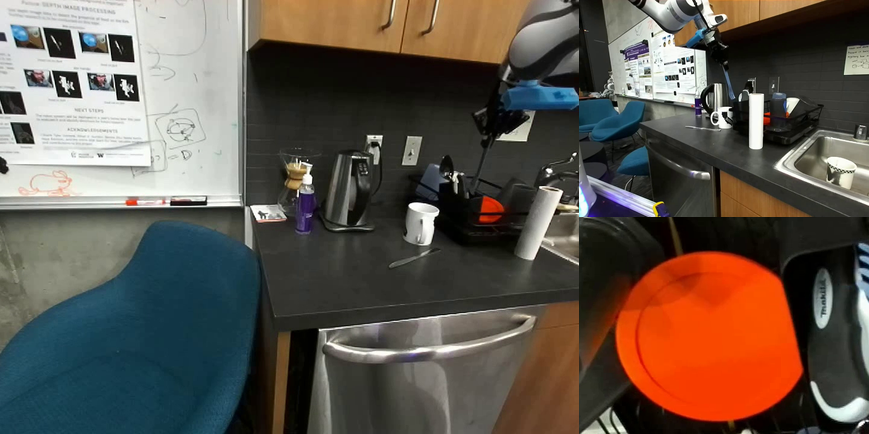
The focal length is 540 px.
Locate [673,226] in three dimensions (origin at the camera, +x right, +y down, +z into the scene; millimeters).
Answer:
(-38, -78, 454)

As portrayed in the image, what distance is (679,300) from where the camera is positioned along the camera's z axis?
1.504 feet

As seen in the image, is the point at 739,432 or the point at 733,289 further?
the point at 739,432

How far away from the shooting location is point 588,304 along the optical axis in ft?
1.299

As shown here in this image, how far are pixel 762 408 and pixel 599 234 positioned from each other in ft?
0.627

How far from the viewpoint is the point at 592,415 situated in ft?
1.649

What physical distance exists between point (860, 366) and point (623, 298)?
21.1 cm

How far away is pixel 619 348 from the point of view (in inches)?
18.78

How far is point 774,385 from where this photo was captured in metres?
0.473

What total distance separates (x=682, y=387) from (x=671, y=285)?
0.093 m

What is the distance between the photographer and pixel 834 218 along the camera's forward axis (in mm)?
324

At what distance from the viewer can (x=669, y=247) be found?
46.7 cm

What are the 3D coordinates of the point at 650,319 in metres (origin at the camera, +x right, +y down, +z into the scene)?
(-0.059, -0.004, 0.468)

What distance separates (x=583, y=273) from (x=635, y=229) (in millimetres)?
57

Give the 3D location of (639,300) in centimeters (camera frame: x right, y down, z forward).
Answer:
(-6.6, -1.9, 46.1)

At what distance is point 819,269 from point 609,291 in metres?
0.160

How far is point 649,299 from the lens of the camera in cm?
46.0

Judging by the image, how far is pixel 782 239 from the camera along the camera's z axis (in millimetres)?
334

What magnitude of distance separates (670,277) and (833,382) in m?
0.184
